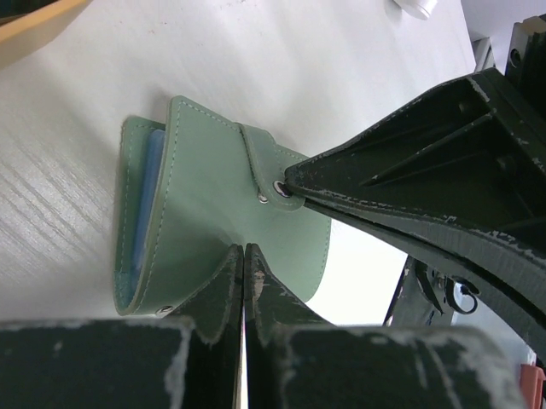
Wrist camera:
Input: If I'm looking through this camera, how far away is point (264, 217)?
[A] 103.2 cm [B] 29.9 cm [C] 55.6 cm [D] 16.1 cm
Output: D
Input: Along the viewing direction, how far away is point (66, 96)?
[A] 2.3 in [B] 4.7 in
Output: B
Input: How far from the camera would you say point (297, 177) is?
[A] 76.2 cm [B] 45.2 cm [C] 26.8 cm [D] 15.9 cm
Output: D
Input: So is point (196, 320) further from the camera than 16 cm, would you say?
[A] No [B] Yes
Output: A
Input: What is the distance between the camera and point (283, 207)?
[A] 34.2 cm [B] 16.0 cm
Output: B
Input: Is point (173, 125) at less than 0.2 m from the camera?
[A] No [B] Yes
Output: B
